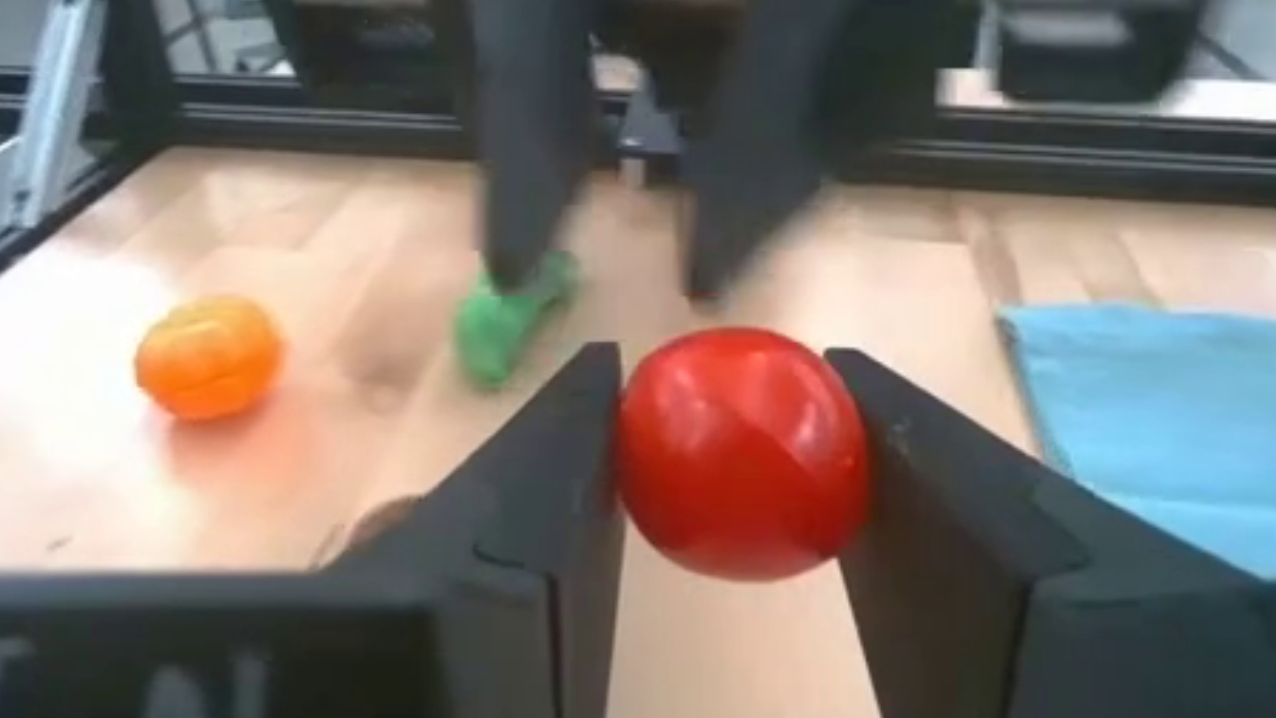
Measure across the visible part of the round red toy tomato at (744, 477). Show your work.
Real span: about 2.4 cm
Endpoints: (744, 329), (744, 579)
Span in the image = 579 - 329 = 250 px
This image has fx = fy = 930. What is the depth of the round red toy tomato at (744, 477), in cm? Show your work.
Depth = focal length * real span / span in the image = 930 * 2.4 / 250 = 8.9 cm
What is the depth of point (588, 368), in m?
0.10
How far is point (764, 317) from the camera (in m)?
0.41
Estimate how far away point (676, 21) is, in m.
0.18
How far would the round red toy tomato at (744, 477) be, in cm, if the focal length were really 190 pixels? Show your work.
Depth = focal length * real span / span in the image = 190 * 2.4 / 250 = 1.8 cm
